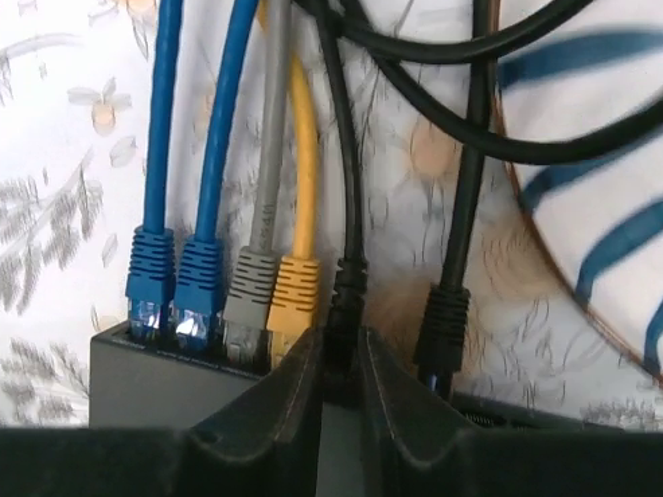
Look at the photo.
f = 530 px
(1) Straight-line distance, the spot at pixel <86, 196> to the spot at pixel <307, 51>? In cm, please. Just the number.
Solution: 8.8
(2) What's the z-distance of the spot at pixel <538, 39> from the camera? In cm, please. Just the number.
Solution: 12.8
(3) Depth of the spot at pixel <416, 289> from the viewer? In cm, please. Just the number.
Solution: 15.4
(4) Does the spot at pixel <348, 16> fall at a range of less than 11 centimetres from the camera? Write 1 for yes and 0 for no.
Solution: 0
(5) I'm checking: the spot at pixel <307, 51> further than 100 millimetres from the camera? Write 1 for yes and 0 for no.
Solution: 1
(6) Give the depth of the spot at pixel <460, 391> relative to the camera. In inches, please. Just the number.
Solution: 6.1
